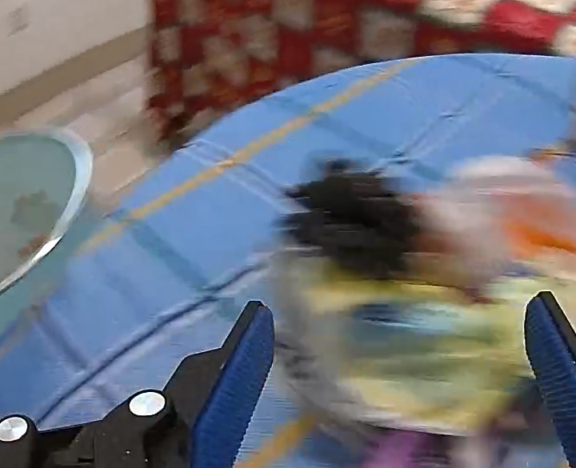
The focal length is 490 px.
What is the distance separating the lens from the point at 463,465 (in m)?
0.16

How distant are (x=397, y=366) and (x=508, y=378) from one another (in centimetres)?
4.0

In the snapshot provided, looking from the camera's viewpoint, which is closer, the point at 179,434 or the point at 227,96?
the point at 179,434

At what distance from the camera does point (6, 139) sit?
1.385 feet

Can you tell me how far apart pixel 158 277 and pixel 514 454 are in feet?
0.64

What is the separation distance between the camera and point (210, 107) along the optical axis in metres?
1.20

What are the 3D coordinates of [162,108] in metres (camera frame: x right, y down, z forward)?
(-0.350, -0.329, 1.290)

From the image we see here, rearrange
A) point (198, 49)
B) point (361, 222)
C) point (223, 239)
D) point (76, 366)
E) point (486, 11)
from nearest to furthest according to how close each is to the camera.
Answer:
point (361, 222) < point (76, 366) < point (223, 239) < point (486, 11) < point (198, 49)

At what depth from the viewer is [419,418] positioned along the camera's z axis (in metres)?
0.16

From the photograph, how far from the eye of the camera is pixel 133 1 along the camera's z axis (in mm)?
1831

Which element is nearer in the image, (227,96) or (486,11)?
(486,11)

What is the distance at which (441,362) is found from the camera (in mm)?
166

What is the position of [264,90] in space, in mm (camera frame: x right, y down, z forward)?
(-54, -292, 986)

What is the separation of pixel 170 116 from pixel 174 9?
36.1 cm

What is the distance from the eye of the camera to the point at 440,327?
16.5cm

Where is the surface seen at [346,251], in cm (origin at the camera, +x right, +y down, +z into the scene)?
(2.0, 0.6, 16.7)

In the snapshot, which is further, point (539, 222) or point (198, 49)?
point (198, 49)

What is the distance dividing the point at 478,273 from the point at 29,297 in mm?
274

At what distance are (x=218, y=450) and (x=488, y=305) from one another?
0.412ft

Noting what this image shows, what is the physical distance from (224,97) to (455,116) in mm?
842

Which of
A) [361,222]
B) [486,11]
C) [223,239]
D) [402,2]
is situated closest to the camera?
[361,222]

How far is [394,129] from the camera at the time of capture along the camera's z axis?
34.9 centimetres

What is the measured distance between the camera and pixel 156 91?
1.27m
